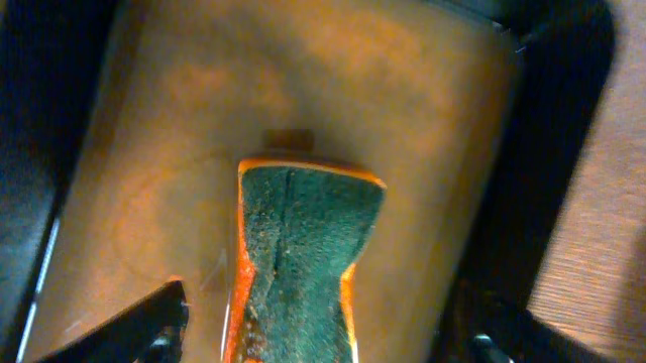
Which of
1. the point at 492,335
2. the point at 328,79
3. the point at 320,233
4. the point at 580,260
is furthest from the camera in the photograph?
the point at 580,260

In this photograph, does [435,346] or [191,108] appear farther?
[435,346]

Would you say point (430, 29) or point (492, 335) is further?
point (430, 29)

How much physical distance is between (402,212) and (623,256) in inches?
5.08

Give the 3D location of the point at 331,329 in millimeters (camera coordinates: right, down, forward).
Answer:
(3, 56, 125)

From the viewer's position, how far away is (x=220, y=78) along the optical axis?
135 millimetres

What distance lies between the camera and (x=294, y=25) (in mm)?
137

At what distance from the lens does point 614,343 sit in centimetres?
17.8

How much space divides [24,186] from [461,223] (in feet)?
0.574

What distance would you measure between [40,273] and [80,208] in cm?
3.0

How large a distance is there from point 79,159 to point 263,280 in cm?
8.9

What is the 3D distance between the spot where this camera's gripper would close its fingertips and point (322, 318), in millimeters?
33

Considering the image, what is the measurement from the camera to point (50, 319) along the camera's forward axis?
0.441ft

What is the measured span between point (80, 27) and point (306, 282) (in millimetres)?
121

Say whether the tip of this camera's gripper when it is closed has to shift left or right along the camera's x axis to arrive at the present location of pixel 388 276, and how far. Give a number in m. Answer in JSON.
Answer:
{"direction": "right", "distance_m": 0.031}

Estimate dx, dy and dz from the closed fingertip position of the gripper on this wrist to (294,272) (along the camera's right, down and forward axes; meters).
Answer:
(-0.010, -0.001, 0.024)

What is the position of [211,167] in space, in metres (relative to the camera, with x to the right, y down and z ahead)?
(-0.047, -0.006, 0.138)

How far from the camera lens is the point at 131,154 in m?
0.133

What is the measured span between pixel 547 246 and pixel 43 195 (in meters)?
0.185

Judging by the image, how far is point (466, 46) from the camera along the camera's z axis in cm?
14.8

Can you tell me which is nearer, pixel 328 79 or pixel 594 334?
pixel 328 79

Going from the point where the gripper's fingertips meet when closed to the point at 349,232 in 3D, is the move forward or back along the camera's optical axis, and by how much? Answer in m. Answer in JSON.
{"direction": "forward", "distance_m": 0.025}

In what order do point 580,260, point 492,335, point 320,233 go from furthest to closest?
1. point 580,260
2. point 320,233
3. point 492,335

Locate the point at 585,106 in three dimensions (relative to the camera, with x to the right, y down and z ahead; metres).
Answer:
(0.094, -0.027, 0.117)

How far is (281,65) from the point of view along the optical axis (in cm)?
13.8

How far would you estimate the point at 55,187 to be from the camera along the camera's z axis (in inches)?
4.87

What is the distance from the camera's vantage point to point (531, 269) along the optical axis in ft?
0.390
